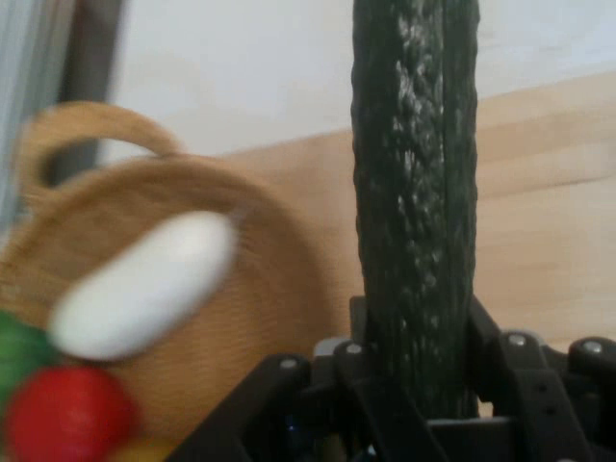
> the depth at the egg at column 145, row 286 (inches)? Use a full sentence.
From where the picture was taken, the egg at column 145, row 286 is about 14.5 in away.
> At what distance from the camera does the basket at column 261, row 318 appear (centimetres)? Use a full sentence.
The z-distance from the camera to the basket at column 261, row 318 is 39.5 cm.
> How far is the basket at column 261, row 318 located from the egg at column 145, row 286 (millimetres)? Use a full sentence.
Measured in 3D, the distance from the basket at column 261, row 318 to the egg at column 145, row 286 is 79 mm.
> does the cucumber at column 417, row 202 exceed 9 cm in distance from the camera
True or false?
True
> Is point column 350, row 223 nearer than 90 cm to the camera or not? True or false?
True
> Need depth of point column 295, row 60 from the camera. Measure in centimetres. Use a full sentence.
Measured from the camera, point column 295, row 60 is 46.0 cm away.
